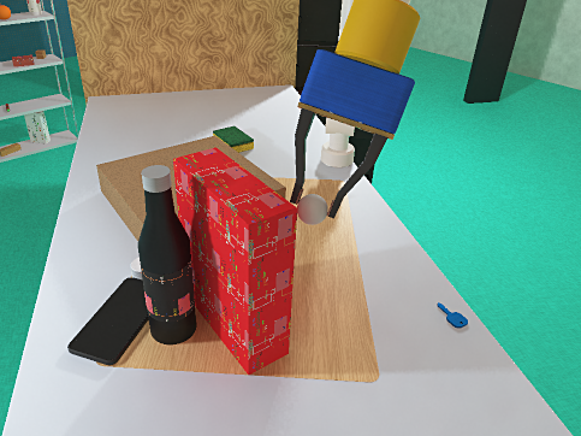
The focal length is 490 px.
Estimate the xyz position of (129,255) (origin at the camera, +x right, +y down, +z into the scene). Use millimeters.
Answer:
(-253, 60, 755)

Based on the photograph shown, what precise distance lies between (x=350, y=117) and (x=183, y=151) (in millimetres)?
491

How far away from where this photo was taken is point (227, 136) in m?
1.083

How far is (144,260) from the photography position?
545 mm

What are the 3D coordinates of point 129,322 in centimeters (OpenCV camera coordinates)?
(-21.0, 13.6, 62.9)

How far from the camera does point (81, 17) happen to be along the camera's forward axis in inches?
47.83

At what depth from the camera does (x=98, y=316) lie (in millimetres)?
634

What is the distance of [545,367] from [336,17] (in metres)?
1.255

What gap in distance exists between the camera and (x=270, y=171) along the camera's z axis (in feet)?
3.297

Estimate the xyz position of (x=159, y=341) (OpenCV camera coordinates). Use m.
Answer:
(-0.166, 0.156, 0.613)

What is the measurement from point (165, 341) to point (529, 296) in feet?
4.718

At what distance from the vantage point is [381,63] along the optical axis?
1.658 feet

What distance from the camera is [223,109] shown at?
1.286m

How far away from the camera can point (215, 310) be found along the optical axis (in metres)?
0.606

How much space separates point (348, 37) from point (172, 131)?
28.57 inches

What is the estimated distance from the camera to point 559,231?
2019mm
